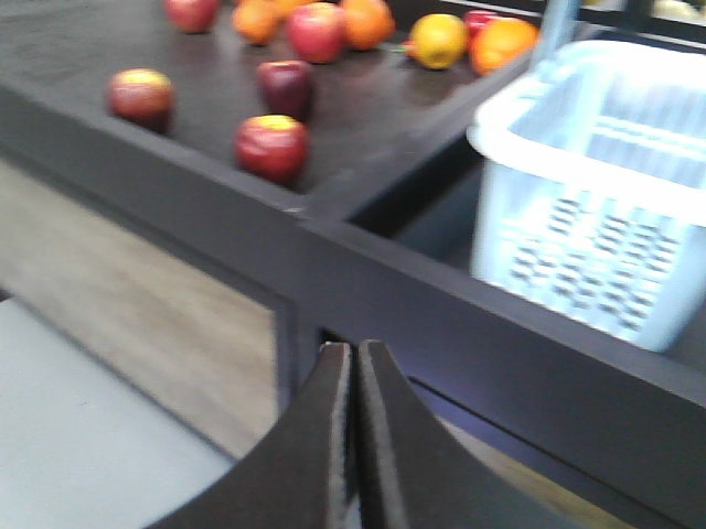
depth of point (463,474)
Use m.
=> It's roughly 0.070 meters from the lens.
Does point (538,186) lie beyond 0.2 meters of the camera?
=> yep
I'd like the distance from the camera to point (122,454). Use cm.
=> Approximately 110.5 centimeters.
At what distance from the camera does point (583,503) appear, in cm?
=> I'd estimate 40.3 centimeters.
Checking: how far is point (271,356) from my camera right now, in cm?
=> Point (271,356) sits about 69.2 centimeters away.
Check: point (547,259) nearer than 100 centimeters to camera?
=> yep
